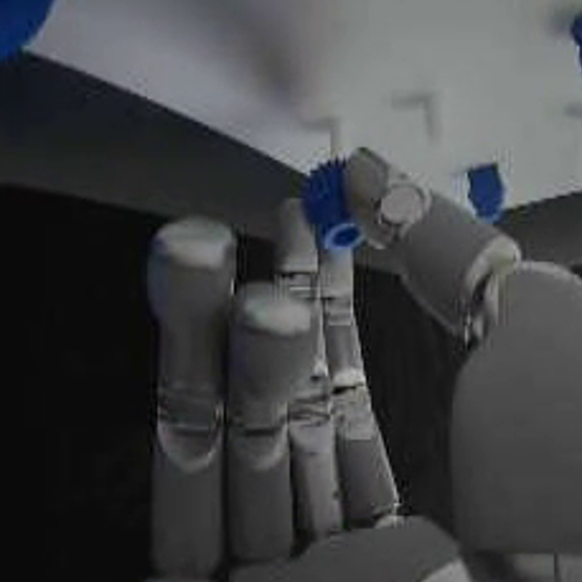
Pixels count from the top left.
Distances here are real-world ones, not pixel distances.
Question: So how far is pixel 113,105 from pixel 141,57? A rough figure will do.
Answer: 4 centimeters

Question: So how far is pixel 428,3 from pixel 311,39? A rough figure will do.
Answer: 4 centimeters

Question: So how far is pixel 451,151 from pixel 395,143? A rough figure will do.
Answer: 3 centimeters

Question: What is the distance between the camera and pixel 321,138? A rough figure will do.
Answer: 15 centimeters

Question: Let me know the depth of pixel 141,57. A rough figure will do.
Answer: 10 centimeters

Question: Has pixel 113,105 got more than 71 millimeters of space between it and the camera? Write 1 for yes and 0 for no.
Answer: 1

